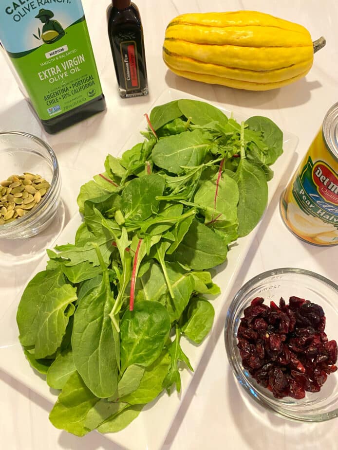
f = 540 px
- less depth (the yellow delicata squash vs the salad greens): The salad greens
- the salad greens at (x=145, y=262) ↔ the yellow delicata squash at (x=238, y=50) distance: 25.1 cm
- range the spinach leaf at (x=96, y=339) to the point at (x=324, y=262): 24.0 cm
